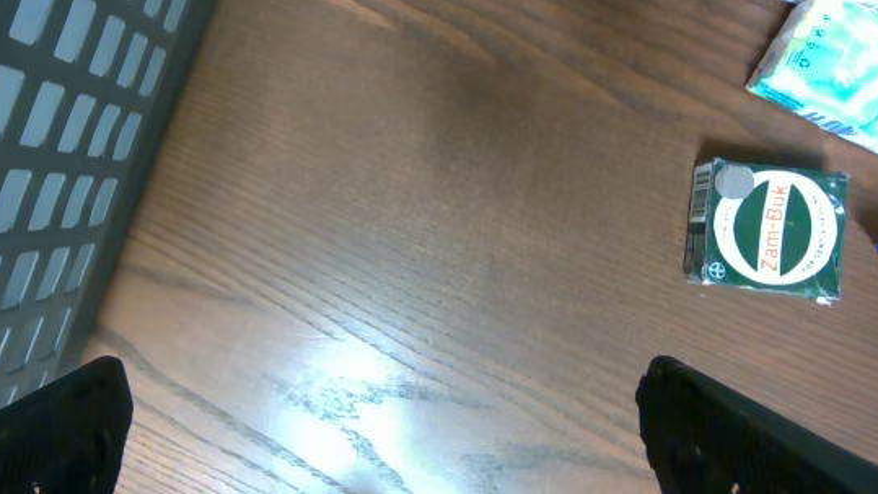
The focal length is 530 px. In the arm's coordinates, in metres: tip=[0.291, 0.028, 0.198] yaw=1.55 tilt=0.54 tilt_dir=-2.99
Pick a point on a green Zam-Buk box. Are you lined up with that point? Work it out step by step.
Green Zam-Buk box: at (768, 211)
Spot straight below the gripper: (414, 290)
Gap right in the picture ≈ 0.174 m
Gap up in the picture ≈ 0.044 m
Picture right, in the arm's axes = (cos(yaw), sin(yaw)) = (cos(1.55), sin(1.55)) = (0.021, 1.000)
Picture up, in the arm's axes = (-sin(yaw), cos(yaw)) = (-1.000, 0.021)
Move = gap right · picture right + gap up · picture up = 0.174 · (0.021, 1.000) + 0.044 · (-1.000, 0.021) = (-0.040, 0.175) m
New position = tip + move = (0.291, 0.028) + (-0.040, 0.175) = (0.251, 0.203) m
Length of the move = √((-0.040)² + 0.175²) = 0.180 m
Lined up (within 0.02 m)? 0.180 ≥ 0.02, so no
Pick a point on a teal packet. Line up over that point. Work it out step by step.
Teal packet: at (825, 72)
Spot straight below the gripper: (414, 290)
Gap right in the picture ≈ 0.199 m
Gap up in the picture ≈ 0.110 m
Picture right, in the arm's axes = (cos(yaw), sin(yaw)) = (cos(1.55), sin(1.55)) = (0.021, 1.000)
Picture up, in the arm's axes = (-sin(yaw), cos(yaw)) = (-1.000, 0.021)
Move = gap right · picture right + gap up · picture up = 0.199 · (0.021, 1.000) + 0.110 · (-1.000, 0.021) = (-0.106, 0.201) m
New position = tip + move = (0.291, 0.028) + (-0.106, 0.201) = (0.185, 0.229) m
Length of the move = √((-0.106)² + 0.201²) = 0.227 m
Lined up to begin with (within 0.02 m)? 0.227 ≥ 0.02, so no
